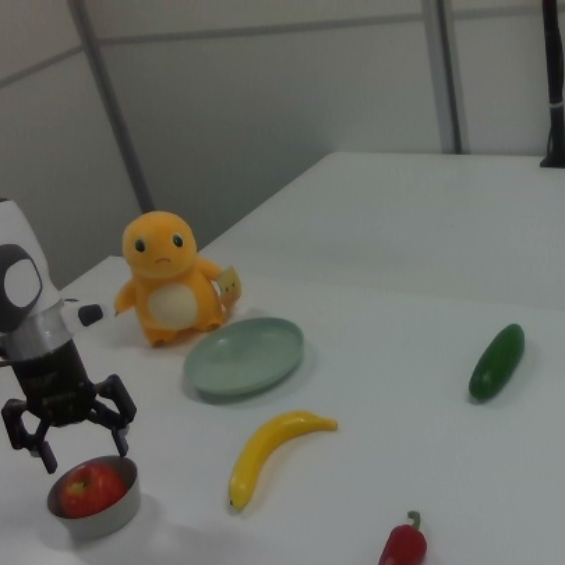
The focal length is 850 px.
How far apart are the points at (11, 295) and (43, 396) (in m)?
0.17
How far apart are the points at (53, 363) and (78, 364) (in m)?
0.04
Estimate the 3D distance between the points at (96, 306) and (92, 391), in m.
0.10
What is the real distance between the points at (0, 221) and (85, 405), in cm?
24.8
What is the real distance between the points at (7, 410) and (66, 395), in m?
0.07
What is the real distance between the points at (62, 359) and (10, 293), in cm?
14.5
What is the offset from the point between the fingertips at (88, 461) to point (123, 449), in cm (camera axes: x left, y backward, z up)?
-4.8, 1.1, 1.6
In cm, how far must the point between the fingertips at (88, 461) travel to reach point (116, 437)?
5.8
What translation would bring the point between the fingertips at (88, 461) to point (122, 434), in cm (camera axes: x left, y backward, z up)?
-4.8, 1.8, 3.6
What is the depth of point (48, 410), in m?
1.03
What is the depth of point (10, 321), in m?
0.88
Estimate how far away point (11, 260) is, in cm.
88.7
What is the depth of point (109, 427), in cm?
105.4
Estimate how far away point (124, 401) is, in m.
1.05
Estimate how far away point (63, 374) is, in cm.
100.3
